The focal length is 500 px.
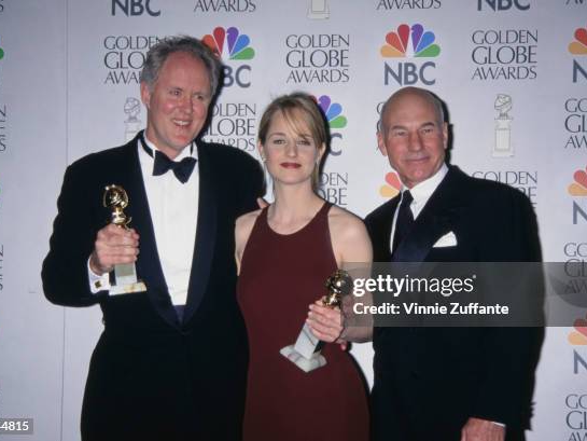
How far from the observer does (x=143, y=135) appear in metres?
2.52

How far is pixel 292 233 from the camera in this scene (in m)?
2.43

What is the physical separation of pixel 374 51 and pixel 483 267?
191cm

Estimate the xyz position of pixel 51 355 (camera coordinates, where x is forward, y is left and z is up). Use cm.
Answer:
(356, 176, -98)

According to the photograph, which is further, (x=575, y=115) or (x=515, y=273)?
(x=575, y=115)

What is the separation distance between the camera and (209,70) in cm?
251

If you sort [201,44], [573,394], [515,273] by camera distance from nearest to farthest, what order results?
[515,273] < [201,44] < [573,394]

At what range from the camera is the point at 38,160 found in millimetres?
3570

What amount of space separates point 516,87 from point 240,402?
272 centimetres

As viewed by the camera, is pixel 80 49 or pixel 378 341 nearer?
pixel 378 341

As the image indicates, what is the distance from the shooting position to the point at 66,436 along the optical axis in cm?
356

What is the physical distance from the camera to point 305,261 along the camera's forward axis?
2.36 meters

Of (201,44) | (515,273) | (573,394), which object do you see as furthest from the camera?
(573,394)

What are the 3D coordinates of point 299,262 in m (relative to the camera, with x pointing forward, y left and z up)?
(2.36, -0.03, -0.20)

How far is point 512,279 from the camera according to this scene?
211 cm

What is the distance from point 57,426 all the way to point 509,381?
312 cm

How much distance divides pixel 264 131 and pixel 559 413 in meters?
2.78

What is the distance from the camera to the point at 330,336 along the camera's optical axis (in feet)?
6.80

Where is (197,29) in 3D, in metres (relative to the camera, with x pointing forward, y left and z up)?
(3.49, 0.68, 1.35)

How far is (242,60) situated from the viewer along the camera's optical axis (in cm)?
349

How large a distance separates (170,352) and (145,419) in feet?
1.11

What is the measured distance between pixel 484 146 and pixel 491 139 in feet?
0.21

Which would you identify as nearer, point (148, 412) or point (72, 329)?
point (148, 412)
